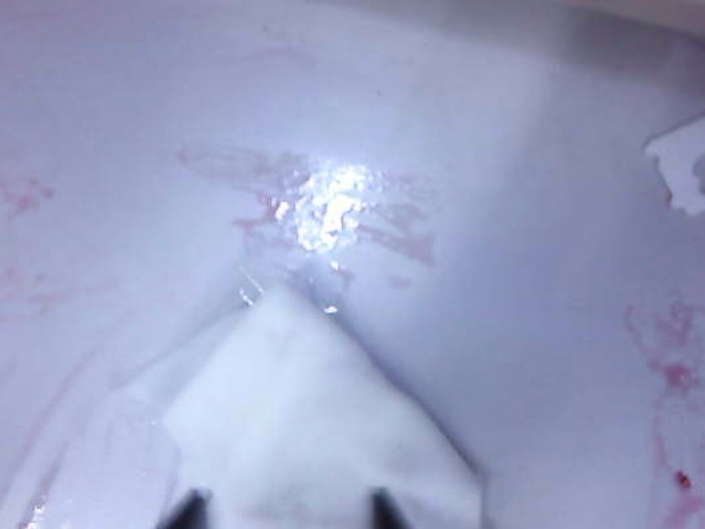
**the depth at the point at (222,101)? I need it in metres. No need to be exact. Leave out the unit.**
0.17

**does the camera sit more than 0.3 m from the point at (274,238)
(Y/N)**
N

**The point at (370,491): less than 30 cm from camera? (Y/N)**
Y

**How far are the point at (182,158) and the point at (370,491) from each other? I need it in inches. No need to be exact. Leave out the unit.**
4

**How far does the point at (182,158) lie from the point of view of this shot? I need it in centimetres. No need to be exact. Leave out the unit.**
17

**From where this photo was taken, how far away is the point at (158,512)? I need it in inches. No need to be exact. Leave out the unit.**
6

